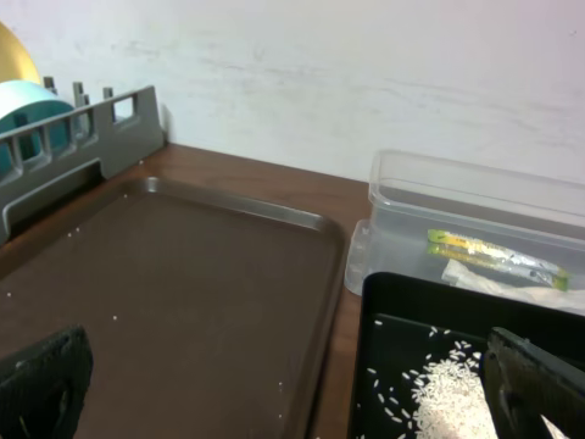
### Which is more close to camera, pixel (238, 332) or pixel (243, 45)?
pixel (238, 332)

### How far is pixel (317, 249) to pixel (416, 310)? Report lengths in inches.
around 5.0 in

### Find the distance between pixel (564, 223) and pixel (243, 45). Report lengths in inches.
around 19.5 in

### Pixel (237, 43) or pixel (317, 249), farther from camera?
pixel (237, 43)

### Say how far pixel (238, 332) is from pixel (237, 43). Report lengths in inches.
around 16.3 in

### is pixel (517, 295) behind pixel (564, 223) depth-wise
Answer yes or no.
no

